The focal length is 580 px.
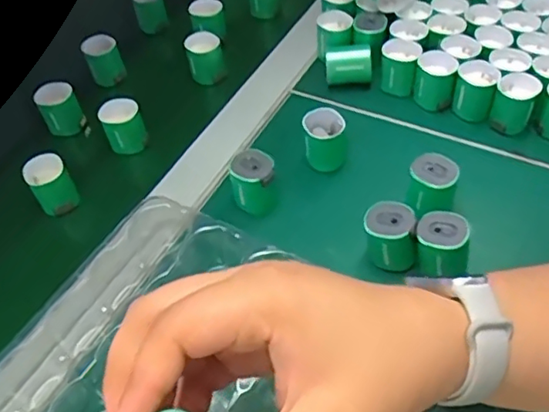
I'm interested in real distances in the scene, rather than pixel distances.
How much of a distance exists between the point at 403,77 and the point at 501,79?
0.236ft

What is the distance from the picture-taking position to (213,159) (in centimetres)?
44.5

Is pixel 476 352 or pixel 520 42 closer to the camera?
pixel 476 352

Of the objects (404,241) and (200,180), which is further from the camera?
(200,180)

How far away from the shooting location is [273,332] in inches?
7.91

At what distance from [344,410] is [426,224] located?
16.8 centimetres

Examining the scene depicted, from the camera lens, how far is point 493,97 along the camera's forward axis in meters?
0.421

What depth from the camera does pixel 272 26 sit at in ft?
1.937

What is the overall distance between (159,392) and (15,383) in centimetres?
15.1

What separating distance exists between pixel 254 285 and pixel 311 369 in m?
0.036

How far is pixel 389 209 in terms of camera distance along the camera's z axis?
0.352 m

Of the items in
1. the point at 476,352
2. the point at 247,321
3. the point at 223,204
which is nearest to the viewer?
the point at 247,321

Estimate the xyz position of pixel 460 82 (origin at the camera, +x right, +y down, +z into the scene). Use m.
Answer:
(0.138, -0.092, 0.429)

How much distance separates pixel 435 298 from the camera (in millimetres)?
238

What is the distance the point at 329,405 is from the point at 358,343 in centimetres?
2.4

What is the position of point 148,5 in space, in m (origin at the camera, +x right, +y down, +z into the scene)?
(-0.122, -0.194, 0.562)

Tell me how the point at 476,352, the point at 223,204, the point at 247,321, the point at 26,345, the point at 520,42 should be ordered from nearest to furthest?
the point at 247,321 < the point at 476,352 < the point at 26,345 < the point at 223,204 < the point at 520,42

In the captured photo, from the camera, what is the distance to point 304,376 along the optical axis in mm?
203

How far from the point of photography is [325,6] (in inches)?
20.04

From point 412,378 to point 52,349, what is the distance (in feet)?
0.679

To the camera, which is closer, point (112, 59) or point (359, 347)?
point (359, 347)

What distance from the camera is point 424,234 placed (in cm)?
34.2

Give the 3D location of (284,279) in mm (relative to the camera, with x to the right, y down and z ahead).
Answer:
(3, 26, 206)
